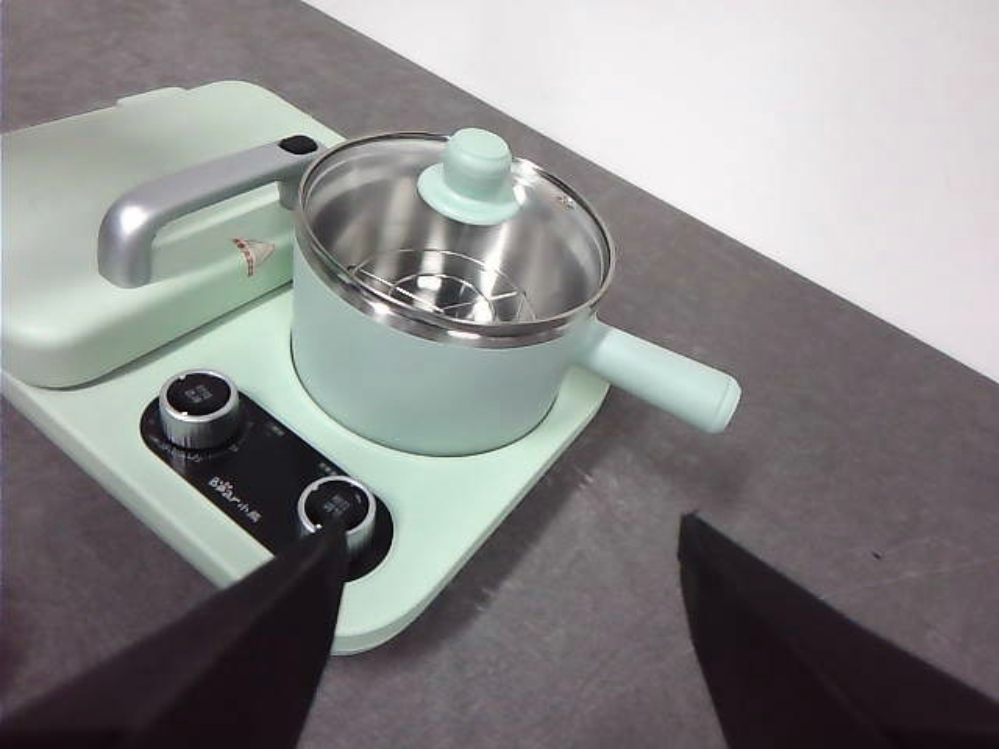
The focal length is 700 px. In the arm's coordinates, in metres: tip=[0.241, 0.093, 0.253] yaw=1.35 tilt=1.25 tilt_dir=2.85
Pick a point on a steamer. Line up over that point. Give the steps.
Steamer: pixel (408, 383)
Spot straight below the gripper: below the picture
Gap right in the picture ≈ -0.024 m
Gap up in the picture ≈ 0.166 m
Picture right, in the arm's axes = (cos(yaw), sin(yaw)) = (cos(1.35), sin(1.35)) = (0.219, 0.976)
Picture up, in the arm's axes = (-sin(yaw), cos(yaw)) = (-0.976, 0.219)
Move = gap right × picture right + gap up × picture up = -0.024 × (0.219, 0.976) + 0.166 × (-0.976, 0.219) = (-0.167, 0.013) m
Goal = tip + move = (0.241, 0.093) + (-0.167, 0.013) = (0.074, 0.106) m
Length of the move = √((-0.167)² + 0.013²) = 0.168 m
Lined up before moving (within 0.02 m)? 0.168 ≥ 0.02, so no
